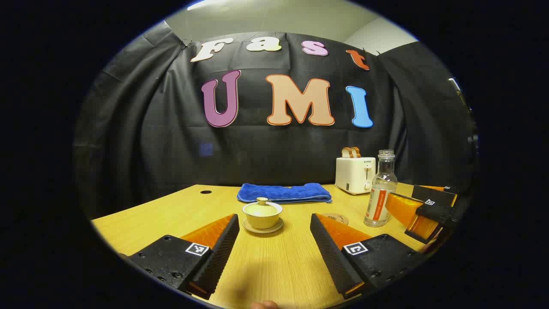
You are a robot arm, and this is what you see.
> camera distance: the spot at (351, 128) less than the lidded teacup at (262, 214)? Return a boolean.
False
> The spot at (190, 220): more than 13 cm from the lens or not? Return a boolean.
True
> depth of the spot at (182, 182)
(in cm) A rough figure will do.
60 cm.
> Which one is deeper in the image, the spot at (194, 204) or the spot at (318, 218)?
The spot at (194, 204).
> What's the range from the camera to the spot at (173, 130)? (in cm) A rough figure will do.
56 cm.
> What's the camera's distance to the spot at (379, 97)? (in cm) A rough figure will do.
61 cm.
